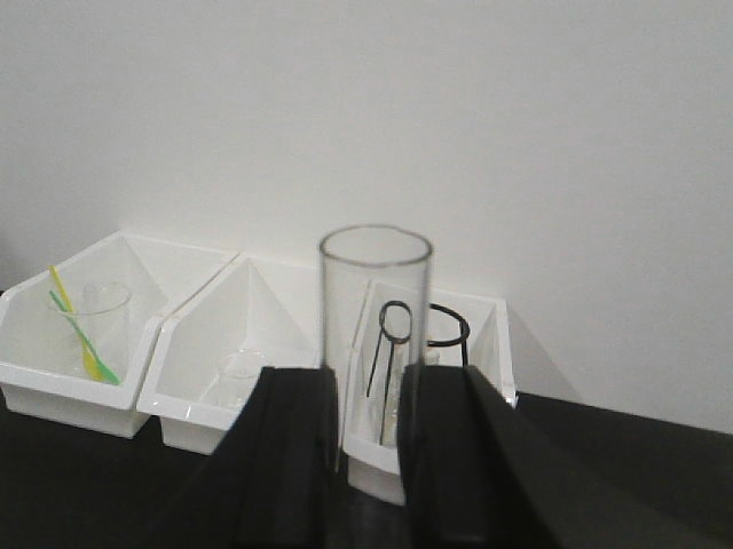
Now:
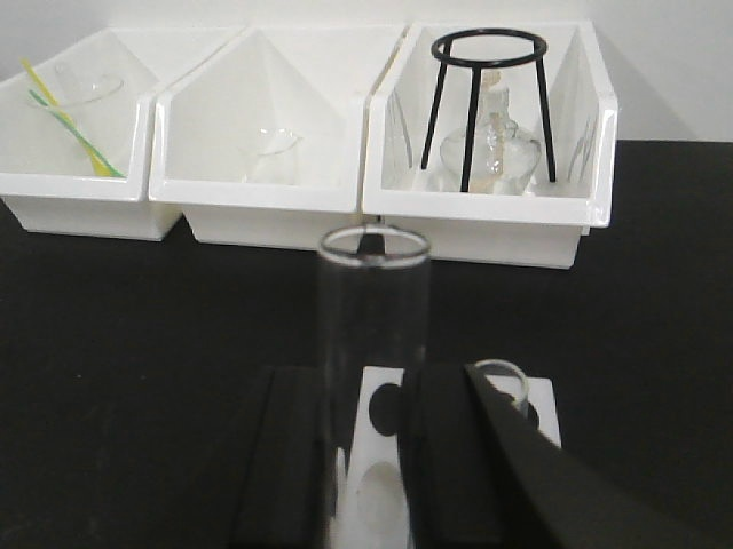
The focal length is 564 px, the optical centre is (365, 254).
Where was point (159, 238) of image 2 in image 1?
[131, 436]
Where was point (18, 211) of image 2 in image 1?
[11, 395]
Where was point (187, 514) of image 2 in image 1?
on the gripper
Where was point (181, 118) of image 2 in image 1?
[178, 341]
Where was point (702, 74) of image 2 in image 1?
[586, 354]
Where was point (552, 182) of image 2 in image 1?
hidden
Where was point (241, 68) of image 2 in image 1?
[229, 291]
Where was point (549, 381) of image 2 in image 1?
out of view
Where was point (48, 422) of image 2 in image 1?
out of view
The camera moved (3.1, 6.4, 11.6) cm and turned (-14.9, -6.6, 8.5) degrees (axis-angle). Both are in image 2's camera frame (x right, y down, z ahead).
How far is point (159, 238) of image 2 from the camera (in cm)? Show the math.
In image 1: (131, 436)
Lens distortion: small
With the camera's turn undone = (131, 436) rotated by (14.9, 6.6, -8.5) degrees = (230, 305)
Shift in x = 230 - 159 = 71 px
Pixels from centre = 230 - 365 = -135 px
Depth = (focal length · move right - pixels from centre · move ahead) / shift = (564 · 3.1 - (-135) · 11.6) / 71 = (1748.4 - (-1566)) / 71 = 3314.4 / 71 = 46.7 cm
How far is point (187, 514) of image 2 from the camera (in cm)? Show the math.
In image 1: it moves with the camera, so can't triangulate
Depth ≈ 6.8 cm
